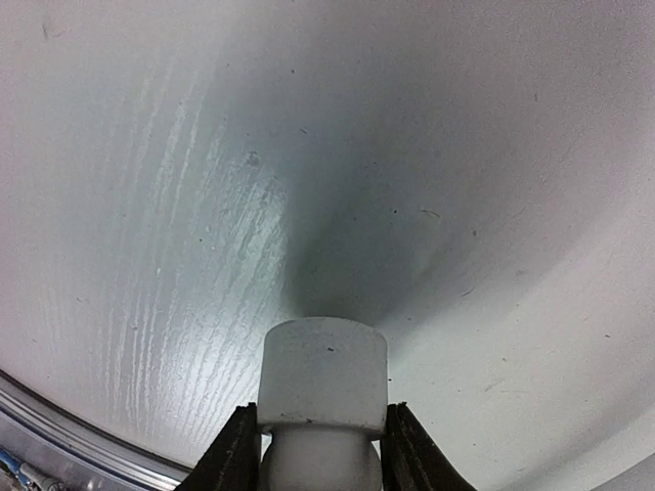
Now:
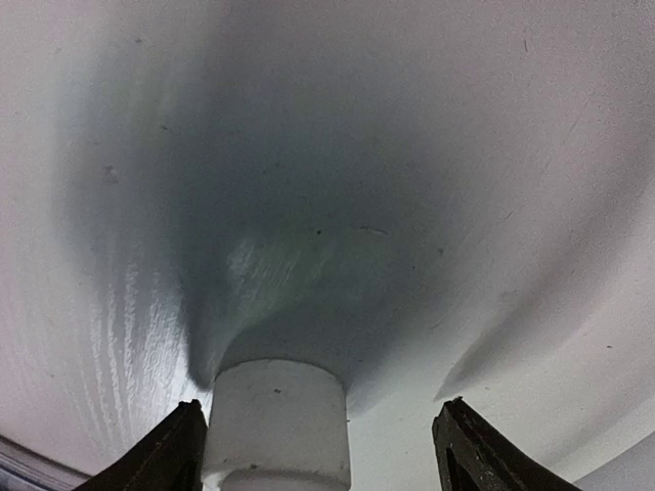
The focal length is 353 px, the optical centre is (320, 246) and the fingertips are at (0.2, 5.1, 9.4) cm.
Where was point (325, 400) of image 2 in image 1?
[372, 358]
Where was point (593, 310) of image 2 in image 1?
[589, 296]
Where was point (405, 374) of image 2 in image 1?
[441, 335]
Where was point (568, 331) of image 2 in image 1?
[570, 313]
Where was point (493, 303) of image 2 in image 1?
[511, 278]
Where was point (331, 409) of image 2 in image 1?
[377, 367]
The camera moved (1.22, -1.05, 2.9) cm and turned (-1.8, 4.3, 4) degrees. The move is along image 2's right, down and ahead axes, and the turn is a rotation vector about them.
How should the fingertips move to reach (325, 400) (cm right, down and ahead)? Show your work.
Match in image 1: (372, 358)
Lens distortion: too large to triangulate
Depth by eye ~ 8.2 cm
Right of the camera ~ 0.1 cm
Down from the camera ~ 3.8 cm
From the fingertips = (right, down, depth) - fingertips = (0.1, 3.8, 8.2) - (0.2, 5.1, 9.4) = (-0.1, -1.3, -1.2) cm
If I closed now, would that point be between the fingertips? maybe
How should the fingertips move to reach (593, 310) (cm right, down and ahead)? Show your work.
Match in image 1: (589, 296)
Lens distortion: too large to triangulate
Depth by eye ~ 8.2 cm
Right of the camera ~ 8.1 cm
Down from the camera ~ 1.9 cm
From the fingertips = (right, down, depth) - fingertips = (8.1, 1.9, 8.2) - (0.2, 5.1, 9.4) = (7.9, -3.2, -1.2) cm
If I closed now, would that point be between the fingertips? no
